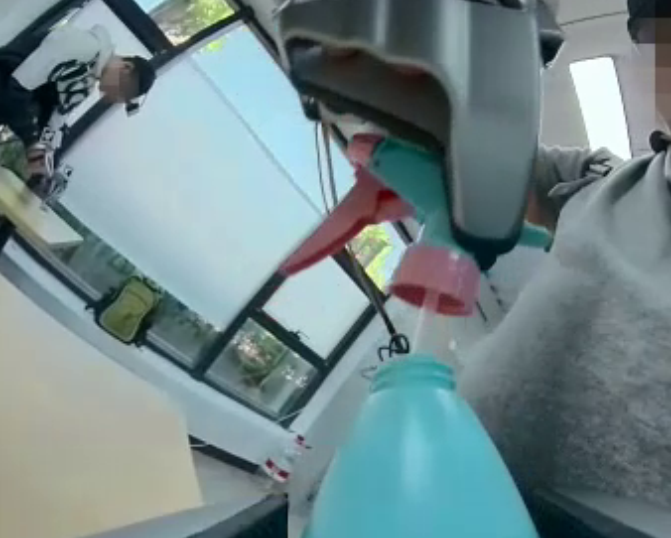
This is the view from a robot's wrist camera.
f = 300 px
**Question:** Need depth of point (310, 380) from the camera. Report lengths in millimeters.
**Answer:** 2746 mm or so.

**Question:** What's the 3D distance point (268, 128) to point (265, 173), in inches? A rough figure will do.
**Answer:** About 14 in apart.

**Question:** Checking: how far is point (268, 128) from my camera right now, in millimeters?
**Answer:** Somewhere near 2361 mm.

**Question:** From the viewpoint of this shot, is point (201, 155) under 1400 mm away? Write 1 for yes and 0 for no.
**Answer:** 0

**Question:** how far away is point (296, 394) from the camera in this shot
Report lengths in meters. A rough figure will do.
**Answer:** The camera is 2.69 m from point (296, 394).

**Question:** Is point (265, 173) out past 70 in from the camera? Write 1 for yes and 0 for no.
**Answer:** 1

